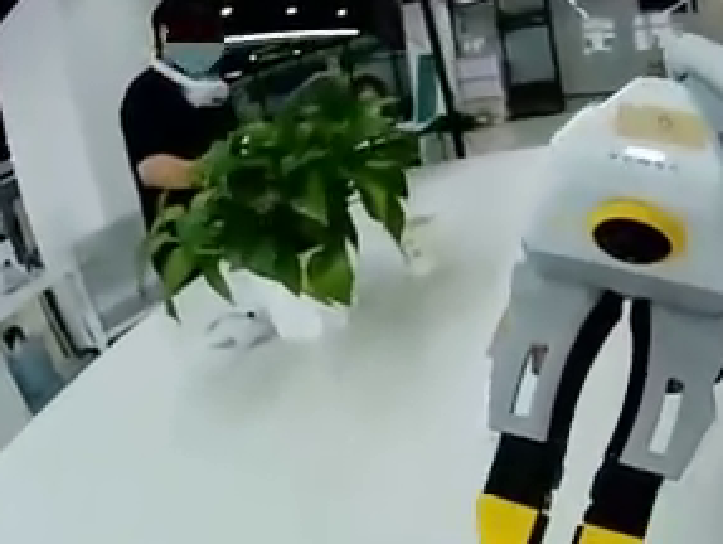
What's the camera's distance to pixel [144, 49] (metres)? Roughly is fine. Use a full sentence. The estimated depth of pixel [144, 49] from the camera is 3.3m.
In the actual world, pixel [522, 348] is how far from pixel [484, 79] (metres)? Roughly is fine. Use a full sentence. The straight-line distance between pixel [522, 348] and pixel [484, 79] is 6.7m.
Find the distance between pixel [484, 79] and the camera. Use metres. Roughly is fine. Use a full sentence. The image puts pixel [484, 79] at a depth of 6.3m.
